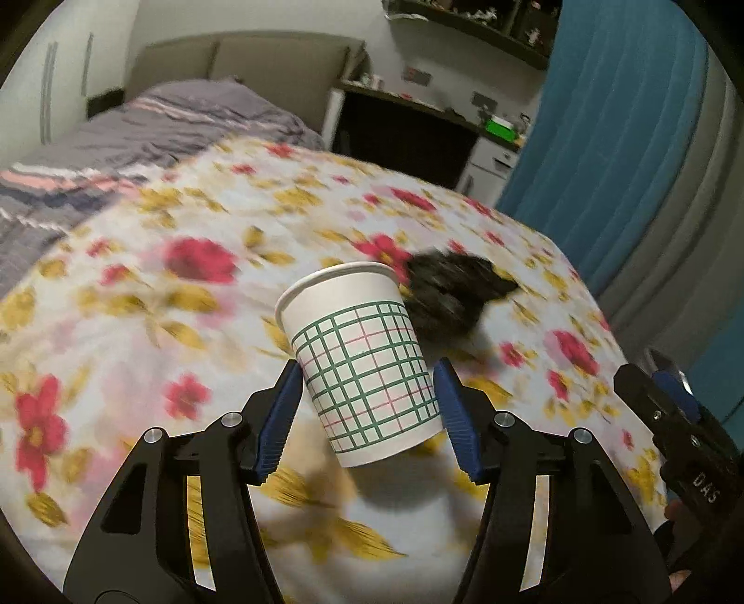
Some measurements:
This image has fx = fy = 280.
[request] What width must the gripper clear to close on the grid-printed paper cup?
[reply] 0.05 m
[request] Calculate the distance from the floral sheet @ <143, 324> to the grid-printed paper cup @ <344, 321>.
[reply] 0.16 m
[request] Camera-to-grid-printed paper cup range?
[reply] 0.11 m
